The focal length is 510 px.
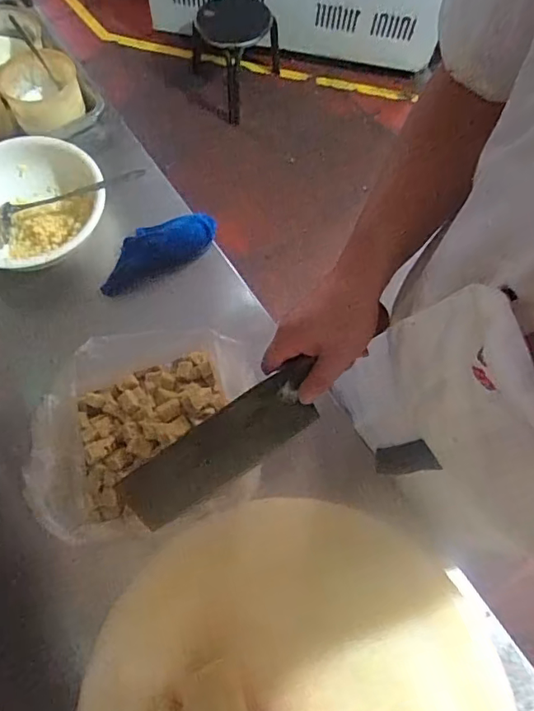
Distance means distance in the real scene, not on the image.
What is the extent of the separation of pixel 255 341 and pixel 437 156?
38.6cm

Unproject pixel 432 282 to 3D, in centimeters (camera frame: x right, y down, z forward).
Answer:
(13.2, -6.0, 42.3)

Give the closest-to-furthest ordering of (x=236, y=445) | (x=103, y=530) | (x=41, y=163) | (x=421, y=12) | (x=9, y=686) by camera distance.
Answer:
1. (x=236, y=445)
2. (x=103, y=530)
3. (x=9, y=686)
4. (x=41, y=163)
5. (x=421, y=12)

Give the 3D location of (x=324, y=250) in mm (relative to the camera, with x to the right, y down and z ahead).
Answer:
(210, -393, 1927)

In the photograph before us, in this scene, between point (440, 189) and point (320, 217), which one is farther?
point (320, 217)

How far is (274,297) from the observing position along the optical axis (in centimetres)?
186.6

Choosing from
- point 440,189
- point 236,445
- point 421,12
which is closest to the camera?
point 440,189

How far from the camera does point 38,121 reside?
34.23 inches

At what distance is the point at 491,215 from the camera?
0.351 metres

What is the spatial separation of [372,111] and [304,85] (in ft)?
0.949

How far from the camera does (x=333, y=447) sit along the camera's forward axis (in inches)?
31.10

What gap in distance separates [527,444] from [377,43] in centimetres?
201.2

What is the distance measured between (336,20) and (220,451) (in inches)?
74.37

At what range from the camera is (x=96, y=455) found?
67.1cm

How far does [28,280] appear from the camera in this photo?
87.3 centimetres

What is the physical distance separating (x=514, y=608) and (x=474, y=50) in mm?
1458

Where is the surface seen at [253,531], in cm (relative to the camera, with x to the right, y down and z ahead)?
(-1.8, 21.4, 63.0)

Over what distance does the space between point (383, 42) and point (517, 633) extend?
1980 mm

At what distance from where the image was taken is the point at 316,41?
1.894 meters

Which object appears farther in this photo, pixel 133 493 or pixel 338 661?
pixel 338 661

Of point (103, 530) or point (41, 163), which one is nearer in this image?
point (103, 530)

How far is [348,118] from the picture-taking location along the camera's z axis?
6.550 feet

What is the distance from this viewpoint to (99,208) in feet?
2.618
